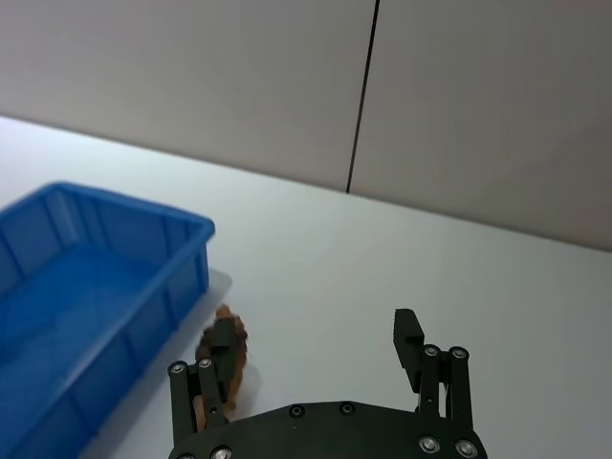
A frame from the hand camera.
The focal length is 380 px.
Prompt: camera to the surface at (247,319) distance pls
I need it in inches. Leave out the unit.
Response: 13.3

Prompt: Less than 9 inches between the lens and the surface at (82,67)?
Response: No

Prompt: Less than 10 inches between the lens and the surface at (468,154)?
Response: No

